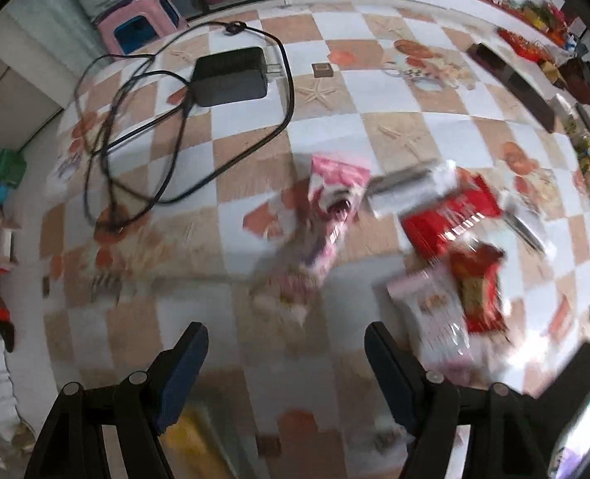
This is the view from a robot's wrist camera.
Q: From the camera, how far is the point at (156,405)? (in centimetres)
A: 5.9 centimetres
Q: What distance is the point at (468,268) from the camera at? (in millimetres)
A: 160 millimetres
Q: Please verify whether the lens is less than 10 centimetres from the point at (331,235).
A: no
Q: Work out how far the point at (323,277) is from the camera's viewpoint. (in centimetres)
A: 17.9 centimetres
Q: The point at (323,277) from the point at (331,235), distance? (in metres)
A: 0.031 metres
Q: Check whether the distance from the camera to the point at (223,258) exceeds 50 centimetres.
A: no
